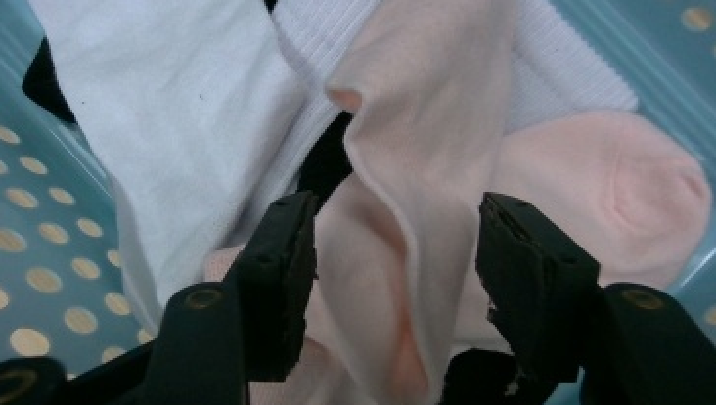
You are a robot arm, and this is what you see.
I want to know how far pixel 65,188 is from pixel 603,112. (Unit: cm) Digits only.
19.1
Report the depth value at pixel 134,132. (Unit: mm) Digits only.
144
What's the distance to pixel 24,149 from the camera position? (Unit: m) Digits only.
0.151
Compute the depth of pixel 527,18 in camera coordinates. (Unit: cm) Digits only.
15.1
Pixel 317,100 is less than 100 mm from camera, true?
No
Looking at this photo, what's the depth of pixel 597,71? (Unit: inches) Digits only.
5.9
